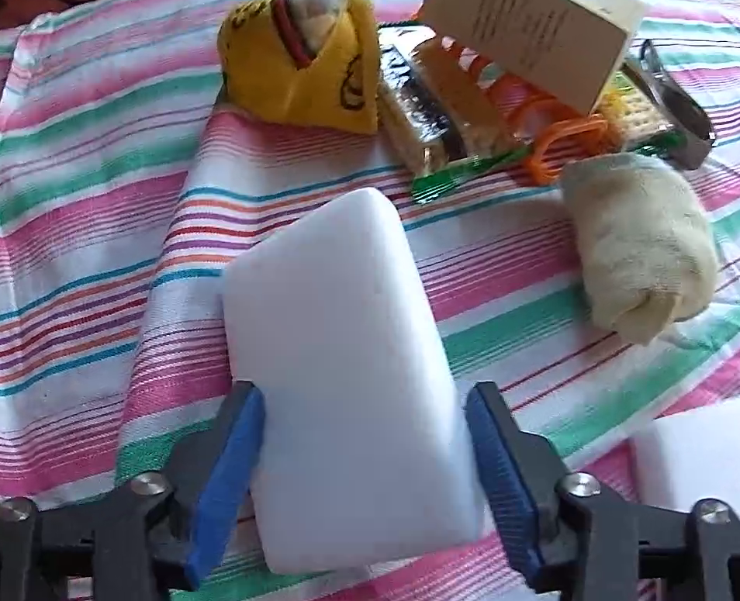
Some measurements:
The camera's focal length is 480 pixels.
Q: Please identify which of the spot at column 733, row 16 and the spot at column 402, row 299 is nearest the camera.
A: The spot at column 402, row 299 is closer to the camera.
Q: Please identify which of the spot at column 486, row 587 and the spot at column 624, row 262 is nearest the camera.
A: The spot at column 486, row 587 is closer to the camera.
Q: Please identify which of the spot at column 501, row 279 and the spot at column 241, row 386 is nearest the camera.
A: The spot at column 241, row 386 is closer to the camera.
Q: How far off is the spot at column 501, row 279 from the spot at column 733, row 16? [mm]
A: It's about 522 mm.
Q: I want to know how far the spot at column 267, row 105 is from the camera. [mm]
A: Somewhere near 179 mm.
